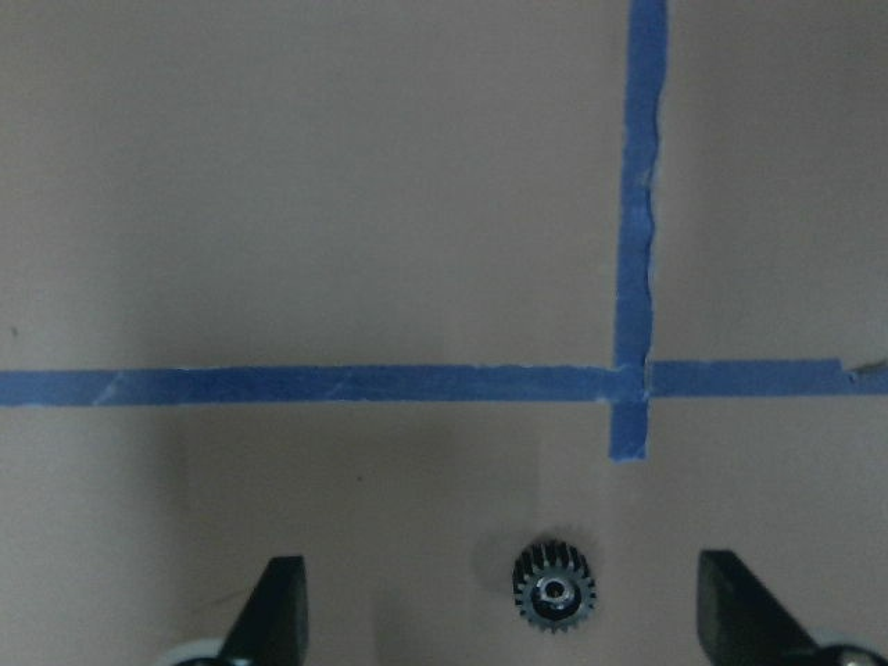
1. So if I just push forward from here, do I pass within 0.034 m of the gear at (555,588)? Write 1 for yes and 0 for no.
1
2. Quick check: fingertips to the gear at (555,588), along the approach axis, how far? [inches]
about 0.5 in
